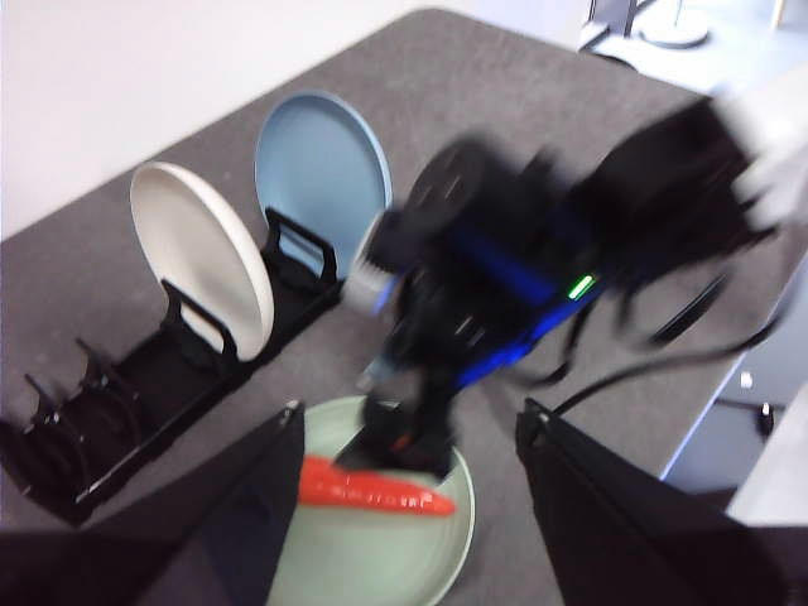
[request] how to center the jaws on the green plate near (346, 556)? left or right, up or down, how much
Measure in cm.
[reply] Move 5.5 cm left and 28.5 cm down to align with the green plate.
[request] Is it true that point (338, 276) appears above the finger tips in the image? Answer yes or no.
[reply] Yes.
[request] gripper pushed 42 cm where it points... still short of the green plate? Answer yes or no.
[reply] no
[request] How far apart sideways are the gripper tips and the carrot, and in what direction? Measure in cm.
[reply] Best guess: 7.3 cm left.
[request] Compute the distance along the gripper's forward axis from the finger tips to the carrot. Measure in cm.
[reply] 28.5 cm from the fingertips.
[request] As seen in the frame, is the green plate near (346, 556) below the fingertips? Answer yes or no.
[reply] Yes.
